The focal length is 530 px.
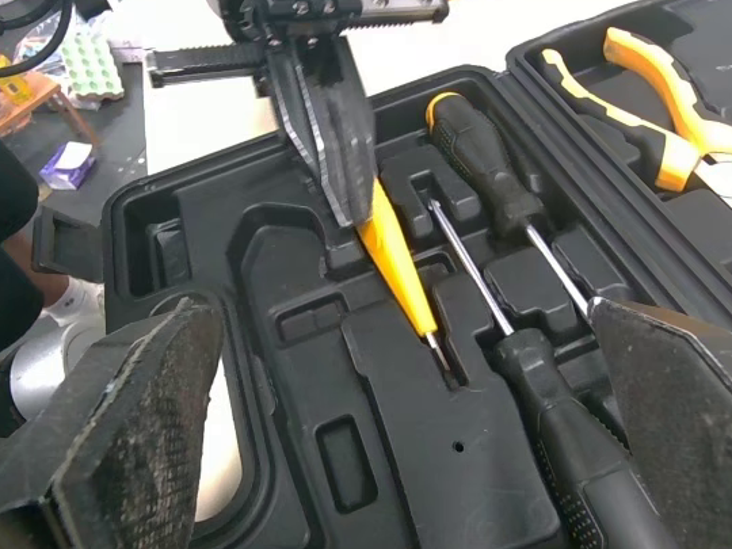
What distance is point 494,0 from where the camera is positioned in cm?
32.4

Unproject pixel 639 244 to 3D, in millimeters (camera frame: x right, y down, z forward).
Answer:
(94, -10, 180)

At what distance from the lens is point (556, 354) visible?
0.177 m

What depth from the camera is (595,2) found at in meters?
0.304

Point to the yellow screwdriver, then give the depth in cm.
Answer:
[399,274], 19.7 cm

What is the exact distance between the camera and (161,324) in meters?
0.081

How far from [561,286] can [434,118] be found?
10.1 centimetres

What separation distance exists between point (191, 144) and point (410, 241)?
0.498ft

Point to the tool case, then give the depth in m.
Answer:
(387, 466), 0.169 m

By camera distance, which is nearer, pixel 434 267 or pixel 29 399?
pixel 434 267

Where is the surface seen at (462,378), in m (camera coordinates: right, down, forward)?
(0.032, 0.034, 0.175)

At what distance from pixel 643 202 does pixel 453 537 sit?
0.430 ft

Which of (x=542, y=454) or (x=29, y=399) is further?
(x=29, y=399)

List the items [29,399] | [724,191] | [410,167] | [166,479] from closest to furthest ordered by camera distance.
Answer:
[166,479] → [724,191] → [410,167] → [29,399]

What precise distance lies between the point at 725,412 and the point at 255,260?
0.188 meters

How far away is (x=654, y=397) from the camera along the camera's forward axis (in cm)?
8.0

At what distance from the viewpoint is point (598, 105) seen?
22.0 centimetres

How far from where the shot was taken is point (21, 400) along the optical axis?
0.351 meters

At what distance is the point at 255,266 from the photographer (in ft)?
0.741
